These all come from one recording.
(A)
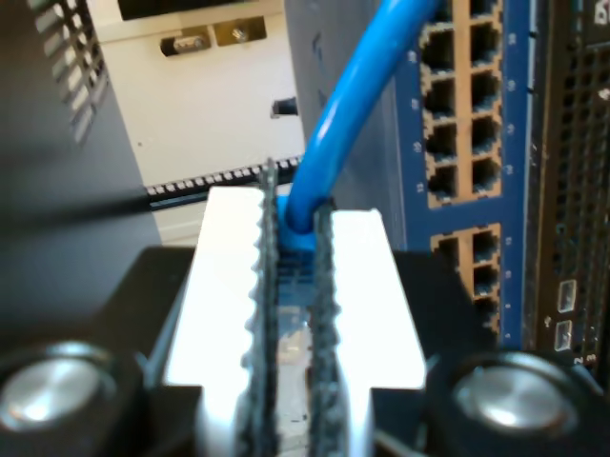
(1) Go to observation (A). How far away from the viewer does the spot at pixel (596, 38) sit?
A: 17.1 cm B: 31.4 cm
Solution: A
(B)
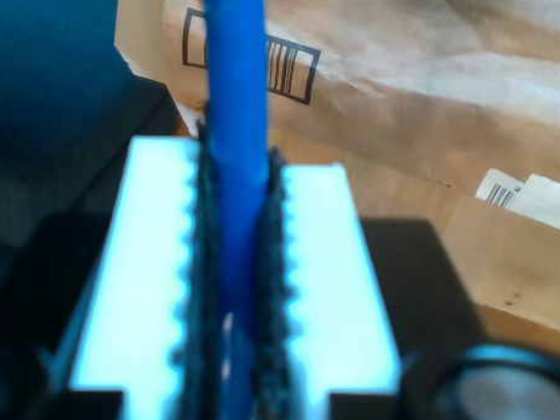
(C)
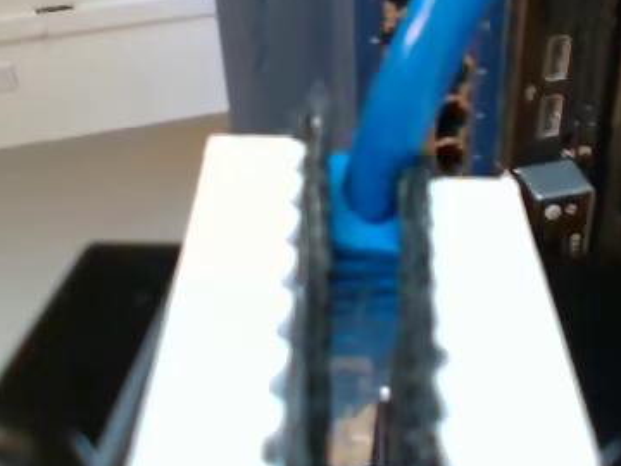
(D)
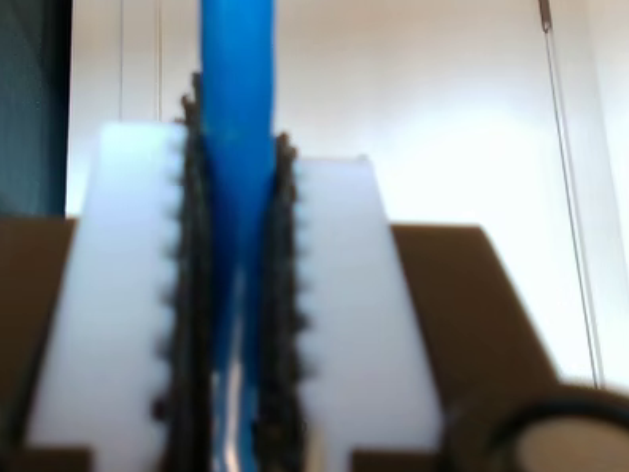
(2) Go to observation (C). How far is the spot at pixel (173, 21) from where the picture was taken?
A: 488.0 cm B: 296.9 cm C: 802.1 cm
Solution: B
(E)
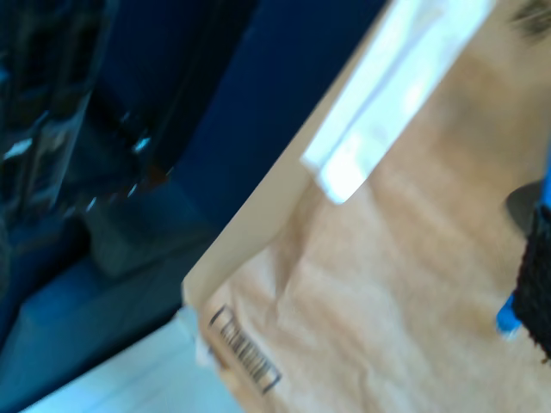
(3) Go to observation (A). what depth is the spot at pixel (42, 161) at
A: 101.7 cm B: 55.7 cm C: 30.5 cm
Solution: C
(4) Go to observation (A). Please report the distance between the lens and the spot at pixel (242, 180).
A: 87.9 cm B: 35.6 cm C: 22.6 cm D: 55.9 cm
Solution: A
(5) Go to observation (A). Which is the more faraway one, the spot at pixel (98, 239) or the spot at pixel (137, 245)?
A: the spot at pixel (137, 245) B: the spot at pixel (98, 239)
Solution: A
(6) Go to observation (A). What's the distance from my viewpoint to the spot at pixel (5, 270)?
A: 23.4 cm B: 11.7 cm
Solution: A
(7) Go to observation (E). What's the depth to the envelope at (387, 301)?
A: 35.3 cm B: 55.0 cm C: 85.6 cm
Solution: A
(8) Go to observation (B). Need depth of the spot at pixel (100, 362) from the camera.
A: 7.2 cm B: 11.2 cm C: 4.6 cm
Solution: A
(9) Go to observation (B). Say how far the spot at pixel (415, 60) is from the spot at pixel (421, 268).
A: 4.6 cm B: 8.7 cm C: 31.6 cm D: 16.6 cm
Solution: C
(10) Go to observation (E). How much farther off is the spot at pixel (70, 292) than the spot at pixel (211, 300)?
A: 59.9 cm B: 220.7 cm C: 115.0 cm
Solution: A
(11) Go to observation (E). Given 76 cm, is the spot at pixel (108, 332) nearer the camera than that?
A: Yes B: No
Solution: B
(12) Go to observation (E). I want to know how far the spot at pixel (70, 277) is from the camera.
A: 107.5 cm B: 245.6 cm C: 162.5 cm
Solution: A
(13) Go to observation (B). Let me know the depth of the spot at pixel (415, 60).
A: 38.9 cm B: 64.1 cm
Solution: A
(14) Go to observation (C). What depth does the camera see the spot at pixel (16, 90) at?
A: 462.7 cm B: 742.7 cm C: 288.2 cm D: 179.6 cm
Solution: C
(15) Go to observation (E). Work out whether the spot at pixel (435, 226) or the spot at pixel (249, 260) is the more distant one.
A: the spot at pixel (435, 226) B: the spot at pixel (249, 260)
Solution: B
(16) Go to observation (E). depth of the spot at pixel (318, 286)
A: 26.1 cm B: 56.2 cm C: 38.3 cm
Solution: C
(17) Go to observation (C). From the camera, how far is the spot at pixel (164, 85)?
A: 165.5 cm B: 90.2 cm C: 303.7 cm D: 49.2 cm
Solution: C
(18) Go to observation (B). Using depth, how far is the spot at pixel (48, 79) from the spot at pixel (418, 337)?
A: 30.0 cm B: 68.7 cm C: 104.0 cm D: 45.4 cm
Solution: C
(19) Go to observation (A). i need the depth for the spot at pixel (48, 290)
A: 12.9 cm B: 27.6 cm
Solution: B
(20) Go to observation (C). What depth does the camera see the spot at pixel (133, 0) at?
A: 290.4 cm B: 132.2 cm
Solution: A
